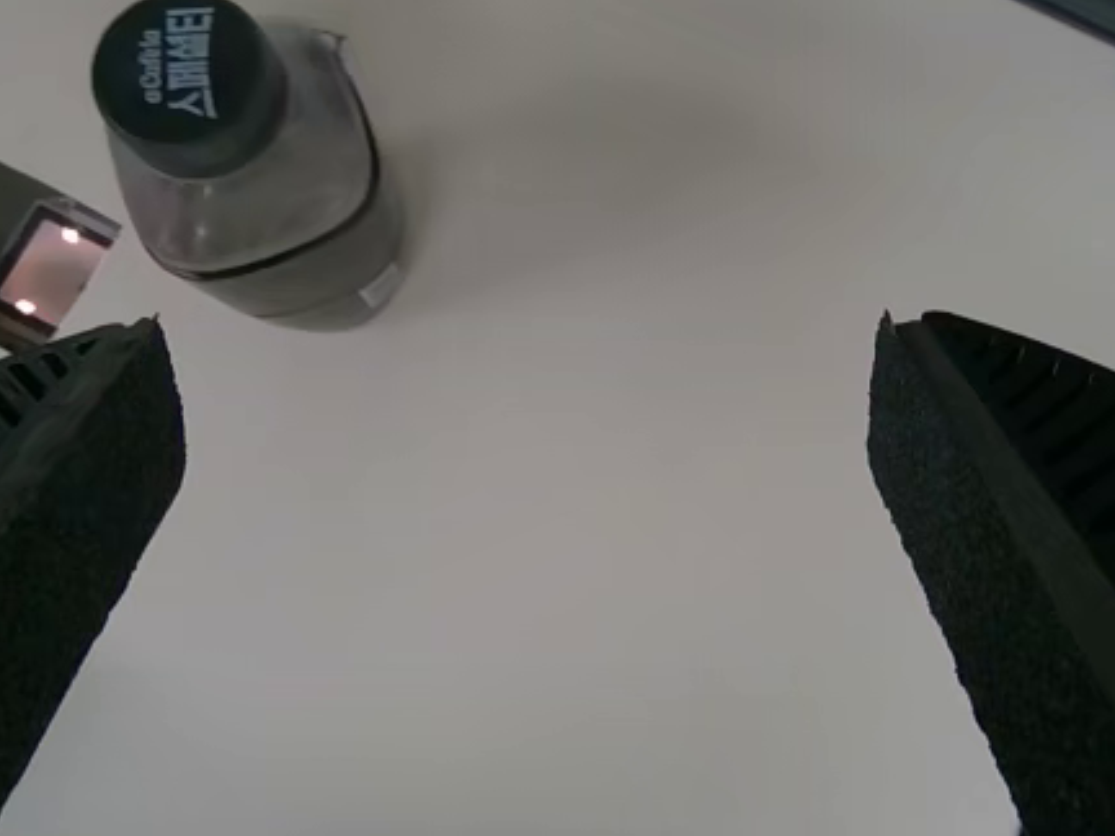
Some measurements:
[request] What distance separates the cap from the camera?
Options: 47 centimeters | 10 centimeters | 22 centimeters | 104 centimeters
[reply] 22 centimeters
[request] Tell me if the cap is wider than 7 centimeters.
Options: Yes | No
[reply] No
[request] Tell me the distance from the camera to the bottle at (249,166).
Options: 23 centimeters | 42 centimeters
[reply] 23 centimeters
